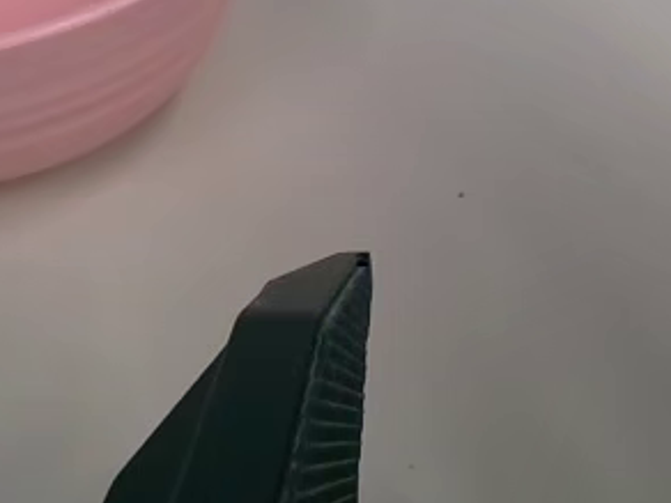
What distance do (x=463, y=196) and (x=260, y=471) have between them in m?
0.16

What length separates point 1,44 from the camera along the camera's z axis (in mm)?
164

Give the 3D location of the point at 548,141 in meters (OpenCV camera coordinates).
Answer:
(0.055, -0.028, 0.228)

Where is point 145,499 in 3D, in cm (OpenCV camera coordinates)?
(-1.3, 1.7, 6.7)

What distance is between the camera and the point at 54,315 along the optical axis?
19.4 centimetres

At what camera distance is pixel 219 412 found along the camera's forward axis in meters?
0.07

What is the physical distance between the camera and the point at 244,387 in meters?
0.07

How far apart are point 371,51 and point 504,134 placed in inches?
1.86

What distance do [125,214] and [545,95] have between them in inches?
4.44

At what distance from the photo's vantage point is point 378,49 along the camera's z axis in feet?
0.83

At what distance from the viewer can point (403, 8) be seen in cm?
26.5

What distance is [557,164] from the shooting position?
222 millimetres

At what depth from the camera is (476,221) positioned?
20.8cm

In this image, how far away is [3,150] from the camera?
7.52 inches

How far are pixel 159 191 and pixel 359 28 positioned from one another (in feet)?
0.27

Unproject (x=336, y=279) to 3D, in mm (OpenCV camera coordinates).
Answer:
(0, 3, 89)
